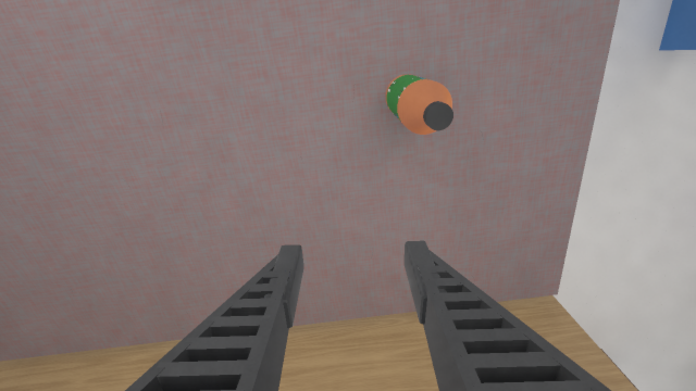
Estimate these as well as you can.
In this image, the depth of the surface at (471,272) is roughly 26.1 inches.
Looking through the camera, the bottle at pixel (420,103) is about 14.1 inches away.
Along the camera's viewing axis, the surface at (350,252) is 24.9 inches out.
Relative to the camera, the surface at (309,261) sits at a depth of 25.1 inches.
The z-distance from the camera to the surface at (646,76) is 55.0 inches.
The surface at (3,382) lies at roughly 27.9 inches from the camera.
